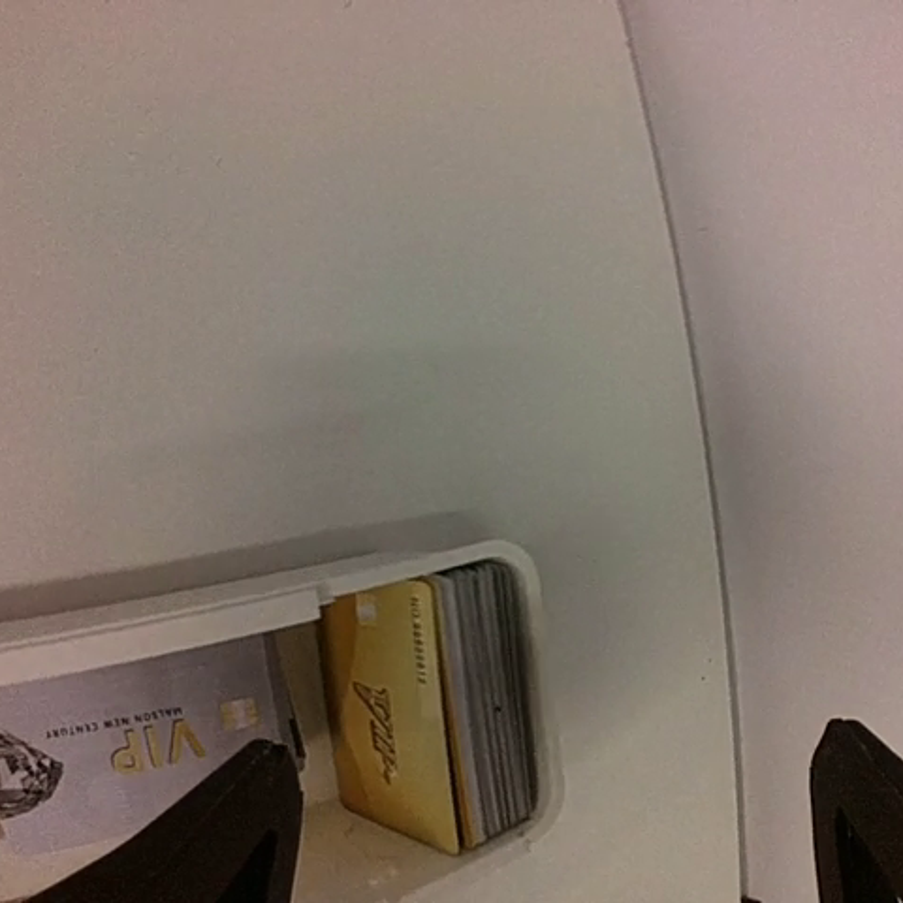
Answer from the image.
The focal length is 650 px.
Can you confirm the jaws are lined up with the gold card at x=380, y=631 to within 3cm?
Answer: Nope
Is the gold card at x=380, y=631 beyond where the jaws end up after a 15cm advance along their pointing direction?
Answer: Nope
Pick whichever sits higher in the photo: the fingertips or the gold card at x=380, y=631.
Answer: The gold card at x=380, y=631
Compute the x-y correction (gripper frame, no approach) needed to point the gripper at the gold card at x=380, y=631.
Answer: Left: 4.7cm and down: 4.0cm
